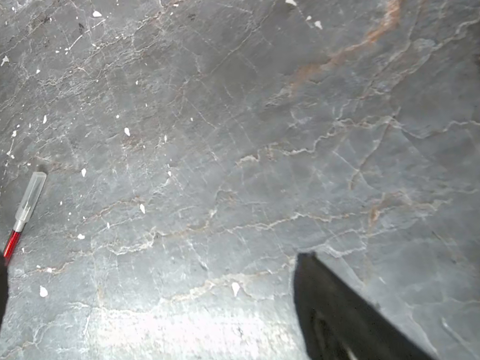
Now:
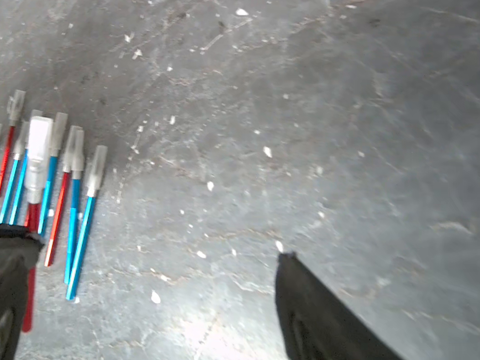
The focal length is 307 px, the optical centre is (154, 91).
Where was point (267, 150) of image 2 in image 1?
[126, 130]
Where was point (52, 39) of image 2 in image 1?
out of view
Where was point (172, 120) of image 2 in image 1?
[44, 119]
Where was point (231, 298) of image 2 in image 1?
[109, 265]
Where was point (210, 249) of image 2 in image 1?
[88, 229]
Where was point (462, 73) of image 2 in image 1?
[245, 49]
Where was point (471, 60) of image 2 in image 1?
[249, 40]
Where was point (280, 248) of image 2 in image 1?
[143, 210]
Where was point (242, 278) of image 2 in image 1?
[116, 245]
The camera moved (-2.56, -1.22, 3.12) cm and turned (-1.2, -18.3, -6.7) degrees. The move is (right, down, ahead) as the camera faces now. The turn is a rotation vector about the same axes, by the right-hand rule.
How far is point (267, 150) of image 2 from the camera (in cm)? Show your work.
Match in image 1: (126, 130)
Lens distortion: small
Corrected for the turn = (126, 130) rotated by (1.2, 18.3, 6.7) degrees = (221, 126)
Disparity in x = 221 - 267 = -46 px
Pixels from centre = 221 - 154 = 67 px
Depth = (focal length · move right - pixels from centre · move ahead) / disparity = (307 · (-2.56) - 67 · 3.12) / (-46) = (-785.92 - 209.04) / (-46) = -994.96 / (-46) = 21.6 cm
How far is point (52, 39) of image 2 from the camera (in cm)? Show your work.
Match in image 1: out of view, so can't triangulate
Depth by eye ≈ 42.5 cm
